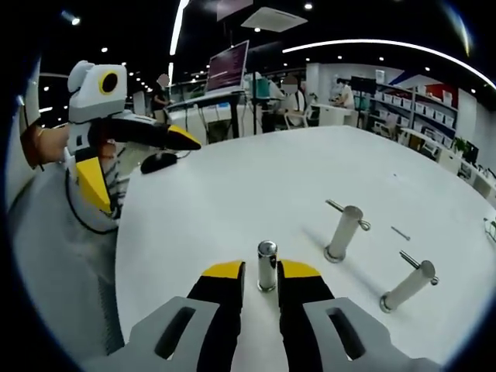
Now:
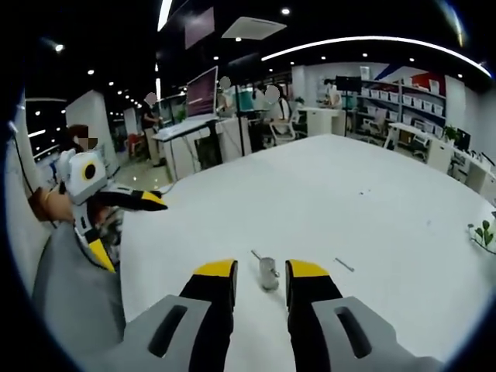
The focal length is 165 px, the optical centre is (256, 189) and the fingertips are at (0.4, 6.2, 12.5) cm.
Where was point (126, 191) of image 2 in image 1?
[148, 121]
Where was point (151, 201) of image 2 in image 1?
[179, 133]
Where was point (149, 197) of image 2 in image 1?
[176, 129]
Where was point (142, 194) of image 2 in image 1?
[169, 126]
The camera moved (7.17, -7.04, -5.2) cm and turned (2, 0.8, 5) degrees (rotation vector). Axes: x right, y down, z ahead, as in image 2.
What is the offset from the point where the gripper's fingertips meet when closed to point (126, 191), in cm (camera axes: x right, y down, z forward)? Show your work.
Match in image 1: (148, 121)
Lens distortion: too large to triangulate
Depth ≈ 21.1 cm
Right of the camera ≈ -21.5 cm
Down from the camera ≈ 0.3 cm
From the fingertips = (right, down, depth) − fingertips = (-21.5, 0.3, 21.1) − (0.4, 6.2, 12.5) = (-21.9, -5.9, 8.6) cm
If I closed now, would that point be between the fingertips? no
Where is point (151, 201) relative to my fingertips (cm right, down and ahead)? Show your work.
Match in image 1: (179, 133)
Lens distortion: too large to triangulate
Depth ≈ 22.3 cm
Right of the camera ≈ -16.7 cm
Down from the camera ≈ 1.9 cm
From the fingertips = (right, down, depth) − fingertips = (-16.7, 1.9, 22.3) − (0.4, 6.2, 12.5) = (-17.1, -4.3, 9.8) cm
If I closed now, would that point be between the fingertips? no
